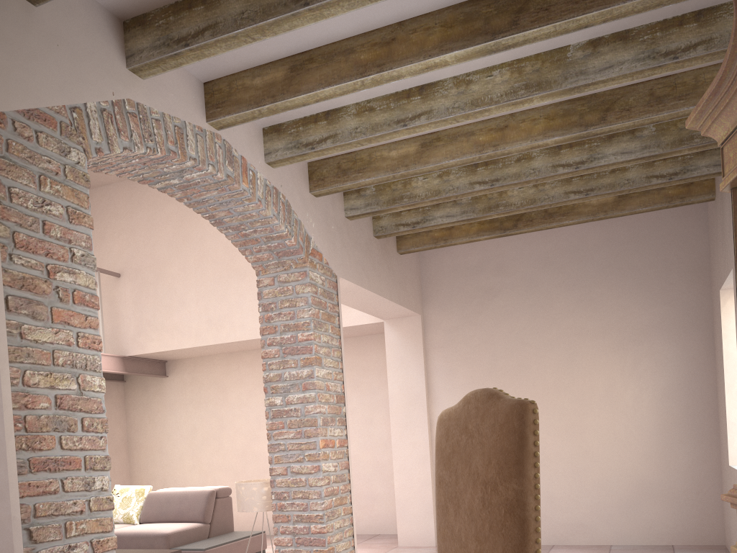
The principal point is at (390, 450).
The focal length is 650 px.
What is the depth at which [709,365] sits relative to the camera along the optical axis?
5.46 m

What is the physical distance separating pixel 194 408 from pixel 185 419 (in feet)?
0.66

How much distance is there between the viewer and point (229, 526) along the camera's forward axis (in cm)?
657

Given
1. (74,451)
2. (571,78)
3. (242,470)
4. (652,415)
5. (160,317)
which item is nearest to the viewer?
(74,451)

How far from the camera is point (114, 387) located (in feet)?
27.7

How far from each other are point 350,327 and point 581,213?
8.31 ft

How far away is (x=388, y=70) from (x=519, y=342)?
3428 mm

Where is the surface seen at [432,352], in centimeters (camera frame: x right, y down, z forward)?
(40, -95, 633)

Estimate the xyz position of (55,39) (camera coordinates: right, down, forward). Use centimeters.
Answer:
(-123, -151, 241)

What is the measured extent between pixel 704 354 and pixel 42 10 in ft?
16.5

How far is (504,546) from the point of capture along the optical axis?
6.61ft

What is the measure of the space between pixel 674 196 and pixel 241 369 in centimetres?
505

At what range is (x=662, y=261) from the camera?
219 inches

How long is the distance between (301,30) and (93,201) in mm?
5917

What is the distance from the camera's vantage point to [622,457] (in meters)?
5.74

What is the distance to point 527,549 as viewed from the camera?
1.99m

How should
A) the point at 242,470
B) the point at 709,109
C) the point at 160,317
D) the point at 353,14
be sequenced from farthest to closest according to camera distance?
the point at 242,470 > the point at 160,317 > the point at 353,14 > the point at 709,109

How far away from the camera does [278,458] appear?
4.32m

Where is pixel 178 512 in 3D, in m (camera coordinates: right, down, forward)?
(-2.05, 0.59, 6.32)

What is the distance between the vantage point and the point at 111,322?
7.75 metres

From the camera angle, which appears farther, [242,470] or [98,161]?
[242,470]

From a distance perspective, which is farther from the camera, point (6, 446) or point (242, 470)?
point (242, 470)

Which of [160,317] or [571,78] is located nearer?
[571,78]
